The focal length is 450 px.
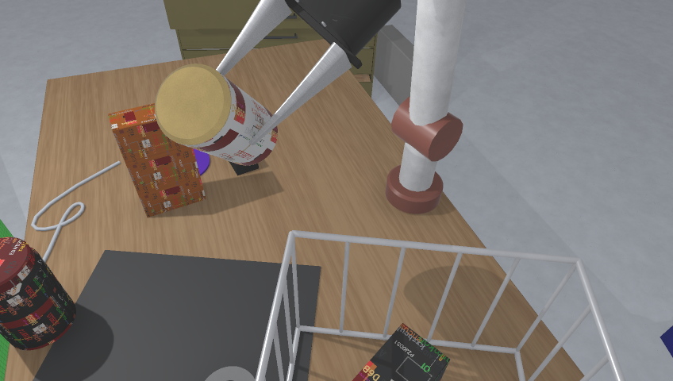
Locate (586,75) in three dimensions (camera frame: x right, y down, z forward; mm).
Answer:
(1357, -628, 2426)

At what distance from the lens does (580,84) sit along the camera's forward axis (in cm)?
235.4

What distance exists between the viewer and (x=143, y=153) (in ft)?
2.006

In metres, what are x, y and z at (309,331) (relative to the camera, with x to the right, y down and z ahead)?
(-0.033, 0.175, 0.553)

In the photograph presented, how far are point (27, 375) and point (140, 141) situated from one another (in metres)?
0.305

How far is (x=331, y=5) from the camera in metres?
0.372

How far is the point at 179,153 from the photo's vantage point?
0.639 m

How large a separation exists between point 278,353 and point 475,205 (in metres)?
1.422

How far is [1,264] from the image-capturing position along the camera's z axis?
0.465 metres

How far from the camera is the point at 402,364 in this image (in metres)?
0.442

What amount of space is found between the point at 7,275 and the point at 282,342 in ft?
0.989

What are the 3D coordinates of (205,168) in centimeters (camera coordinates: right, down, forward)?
(-22.4, -3.7, 76.5)

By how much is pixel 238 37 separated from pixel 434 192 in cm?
40.4

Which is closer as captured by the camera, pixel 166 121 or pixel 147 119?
pixel 166 121

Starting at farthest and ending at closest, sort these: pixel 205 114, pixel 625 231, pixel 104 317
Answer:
1. pixel 625 231
2. pixel 104 317
3. pixel 205 114

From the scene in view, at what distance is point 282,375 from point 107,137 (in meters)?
0.602

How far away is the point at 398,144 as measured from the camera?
0.834 metres

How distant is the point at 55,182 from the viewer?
0.735 metres

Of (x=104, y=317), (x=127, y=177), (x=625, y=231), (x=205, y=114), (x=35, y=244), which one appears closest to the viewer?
(x=205, y=114)

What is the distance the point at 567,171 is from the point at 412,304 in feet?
5.072

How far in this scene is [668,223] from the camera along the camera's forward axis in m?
1.662

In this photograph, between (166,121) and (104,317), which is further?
(104,317)

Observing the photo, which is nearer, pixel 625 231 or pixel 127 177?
pixel 127 177
